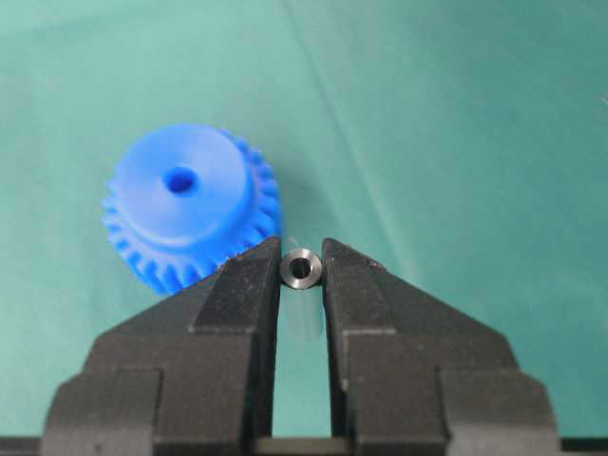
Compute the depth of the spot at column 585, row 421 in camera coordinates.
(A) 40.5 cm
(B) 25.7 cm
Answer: B
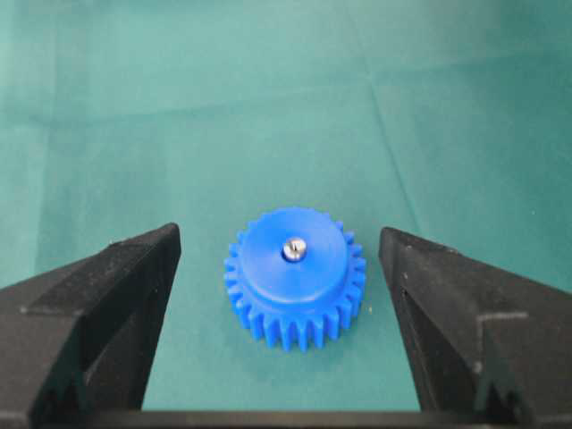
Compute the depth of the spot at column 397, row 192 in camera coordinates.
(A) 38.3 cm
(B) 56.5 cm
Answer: A
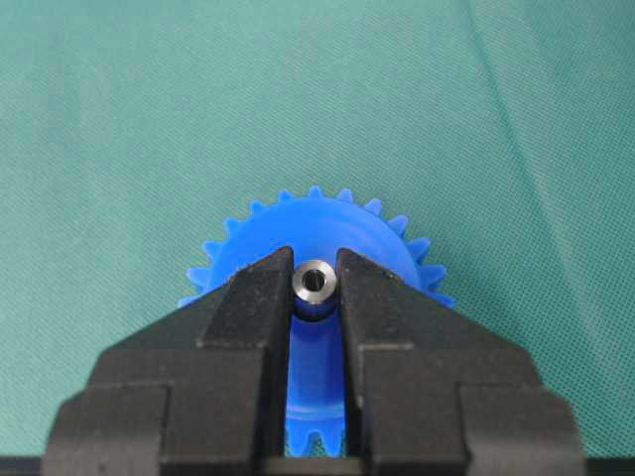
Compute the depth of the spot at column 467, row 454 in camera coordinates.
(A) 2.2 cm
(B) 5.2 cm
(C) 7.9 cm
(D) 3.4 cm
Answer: C
